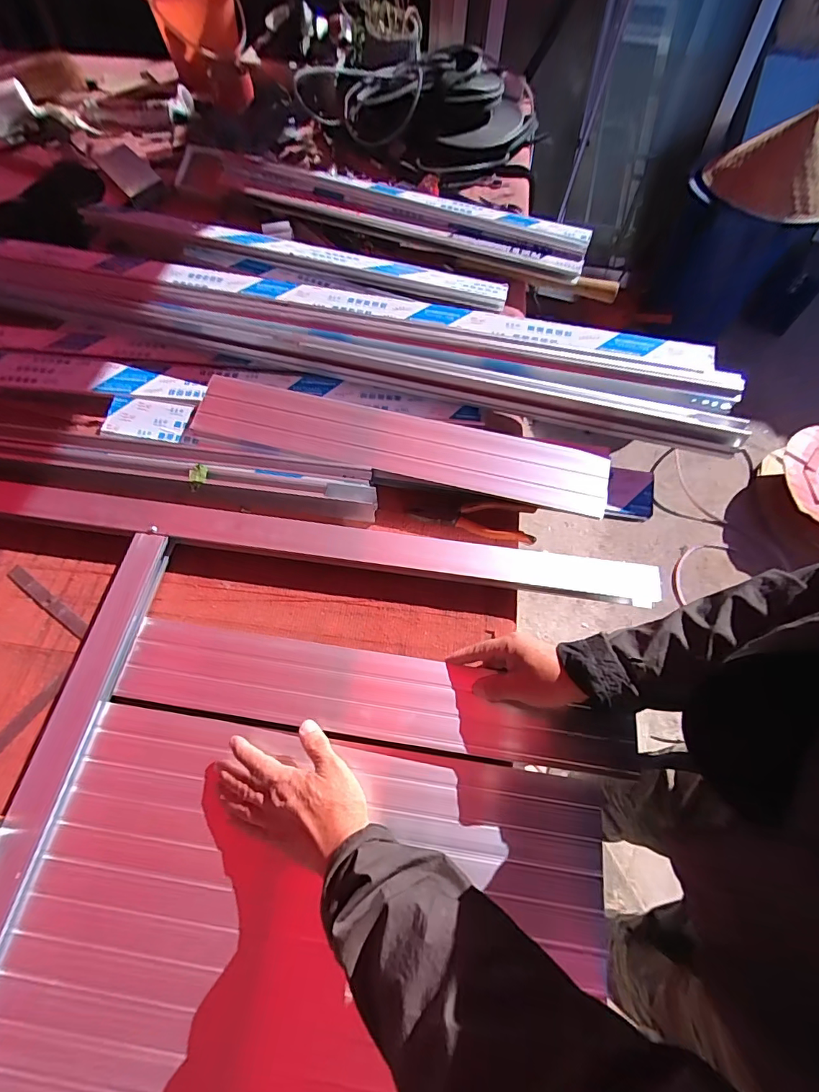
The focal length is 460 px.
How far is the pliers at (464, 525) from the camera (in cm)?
61.7
